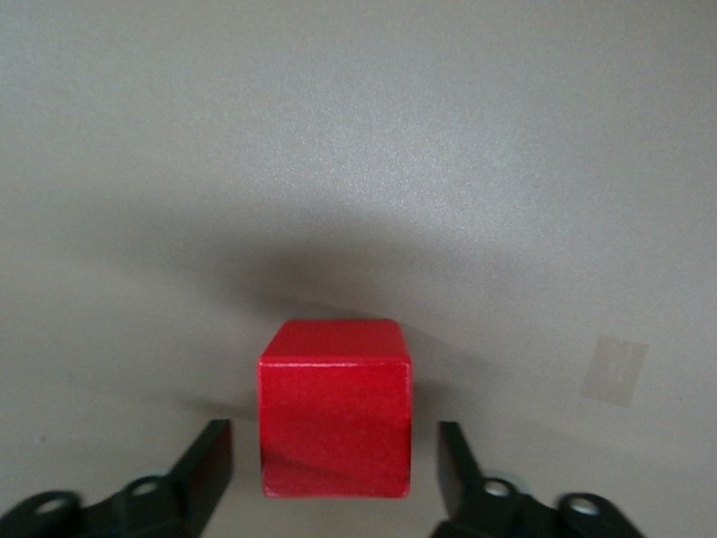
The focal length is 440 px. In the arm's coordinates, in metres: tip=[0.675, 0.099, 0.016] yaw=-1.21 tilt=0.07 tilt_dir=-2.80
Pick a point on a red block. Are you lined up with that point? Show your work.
Red block: pixel (334, 409)
Spot straight below the gripper: (334, 438)
Error right in the picture ≈ 0.002 m
Error up in the picture ≈ 0.022 m
Picture right, in the arm's axes = (cos(yaw), sin(yaw)) = (cos(-1.21), sin(-1.21)) = (0.353, -0.936)
Picture up, in the arm's axes = (-sin(yaw), cos(yaw)) = (0.936, 0.353)
Move = error right × picture right + error up × picture up = 0.002 × (0.353, -0.936) + 0.022 × (0.936, 0.353) = (0.021, 0.006) m
New position = tip + move = (0.675, 0.099) + (0.021, 0.006) = (0.696, 0.105) m
Length of the move = √(0.021² + 0.006²) = 0.022 m
Lined up (within 0.02 m)? 0.022 ≥ 0.02, so no
